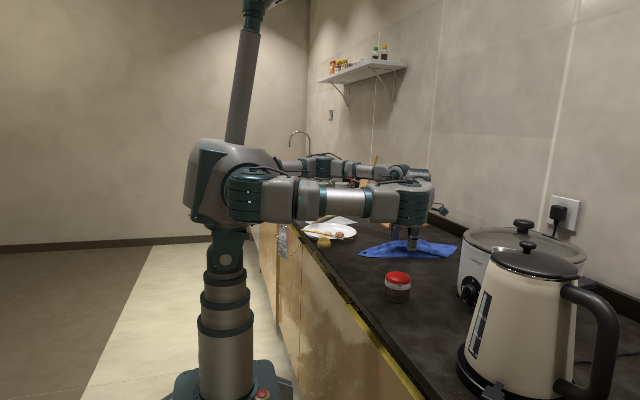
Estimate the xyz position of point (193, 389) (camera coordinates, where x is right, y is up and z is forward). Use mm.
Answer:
(-390, -585, 1079)

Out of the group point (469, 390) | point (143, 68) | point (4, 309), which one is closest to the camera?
point (469, 390)

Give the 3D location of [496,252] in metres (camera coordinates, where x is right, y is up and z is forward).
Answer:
(0.287, -0.085, 0.569)

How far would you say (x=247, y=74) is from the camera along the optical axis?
891 mm

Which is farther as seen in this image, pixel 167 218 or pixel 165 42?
pixel 167 218

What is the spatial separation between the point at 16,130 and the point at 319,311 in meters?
3.21

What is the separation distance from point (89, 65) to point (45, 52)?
0.32m

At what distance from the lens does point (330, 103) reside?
2.86 metres

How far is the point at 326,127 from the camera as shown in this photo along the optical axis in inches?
116.96

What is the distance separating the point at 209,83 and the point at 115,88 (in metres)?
0.79

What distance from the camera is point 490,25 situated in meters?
1.21

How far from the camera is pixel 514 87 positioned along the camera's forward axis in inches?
44.05

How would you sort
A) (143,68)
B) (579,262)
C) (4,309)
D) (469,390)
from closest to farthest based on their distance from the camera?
(469,390) → (579,262) → (4,309) → (143,68)

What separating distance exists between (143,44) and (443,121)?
2.79 metres

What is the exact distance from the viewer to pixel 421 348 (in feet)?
2.20

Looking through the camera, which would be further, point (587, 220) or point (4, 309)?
point (4, 309)

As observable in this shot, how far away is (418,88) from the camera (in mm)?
1637

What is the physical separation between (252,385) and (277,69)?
2980 mm

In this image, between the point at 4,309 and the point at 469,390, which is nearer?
the point at 469,390

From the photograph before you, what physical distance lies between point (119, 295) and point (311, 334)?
5.838 feet

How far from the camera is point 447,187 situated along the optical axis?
4.763 ft

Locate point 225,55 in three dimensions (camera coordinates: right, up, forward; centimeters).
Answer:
(-87.8, 134.3, 325.2)

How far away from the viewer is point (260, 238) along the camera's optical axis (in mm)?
2690
